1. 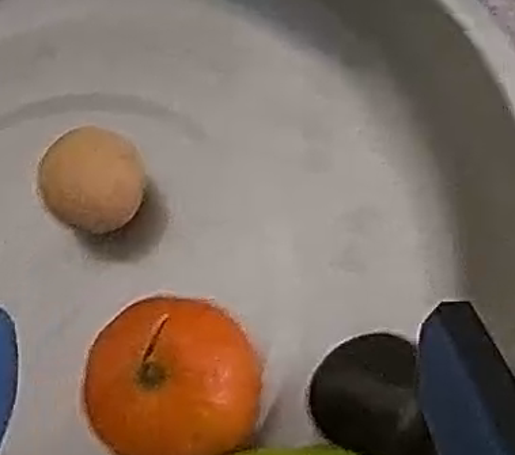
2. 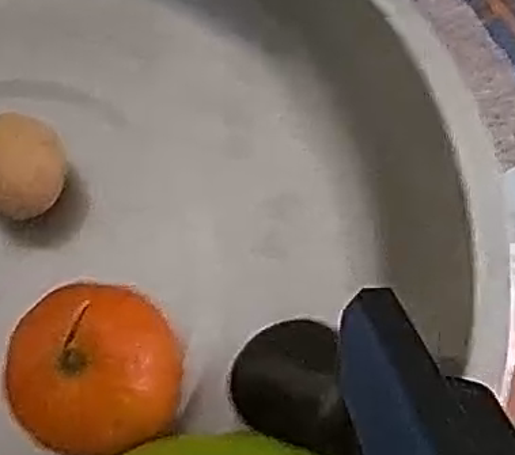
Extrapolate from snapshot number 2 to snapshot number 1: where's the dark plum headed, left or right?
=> Right
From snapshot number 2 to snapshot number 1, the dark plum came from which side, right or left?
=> Left
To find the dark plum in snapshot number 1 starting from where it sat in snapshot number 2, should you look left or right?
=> Right
